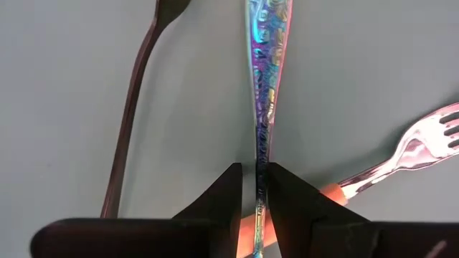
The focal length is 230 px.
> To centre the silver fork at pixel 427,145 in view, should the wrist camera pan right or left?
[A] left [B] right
B
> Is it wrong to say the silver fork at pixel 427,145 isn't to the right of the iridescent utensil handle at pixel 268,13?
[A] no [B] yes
B
